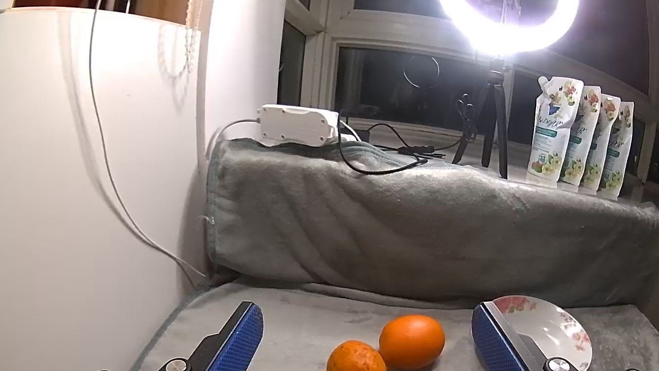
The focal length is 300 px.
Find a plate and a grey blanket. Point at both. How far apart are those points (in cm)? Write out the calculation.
Plate: at (557, 333), depth ≈ 35.4 cm
Grey blanket: at (433, 232), depth ≈ 38.2 cm
Difference in the image plane ≈ 24.6 cm
Depth difference = 38.2 − 35.4 = 2.8 cm
Total distance = √(difference in the image plane² + depth difference²) = √(24.6² + 2.8²) = 24.8 cm
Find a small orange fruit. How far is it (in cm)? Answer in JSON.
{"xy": [412, 342], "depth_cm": 29.8}
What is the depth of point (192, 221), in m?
0.392
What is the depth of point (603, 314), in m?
0.399
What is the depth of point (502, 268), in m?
0.396
